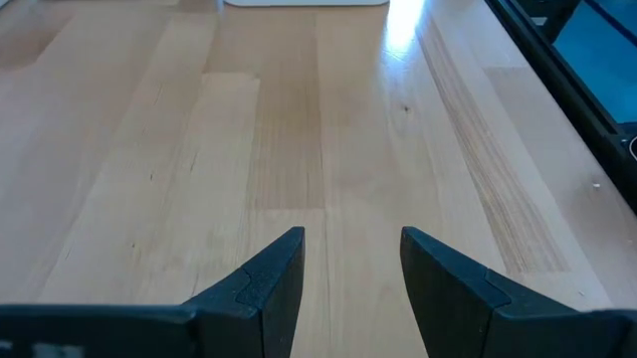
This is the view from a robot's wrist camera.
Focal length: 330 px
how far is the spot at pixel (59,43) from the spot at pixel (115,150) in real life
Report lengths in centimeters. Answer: 15.8
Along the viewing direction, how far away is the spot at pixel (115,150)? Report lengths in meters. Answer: 0.217
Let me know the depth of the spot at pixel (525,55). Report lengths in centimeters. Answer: 30.4
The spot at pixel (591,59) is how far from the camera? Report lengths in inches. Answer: 78.4
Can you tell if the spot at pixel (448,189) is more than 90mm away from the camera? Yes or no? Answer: Yes
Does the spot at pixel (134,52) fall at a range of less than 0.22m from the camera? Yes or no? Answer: No
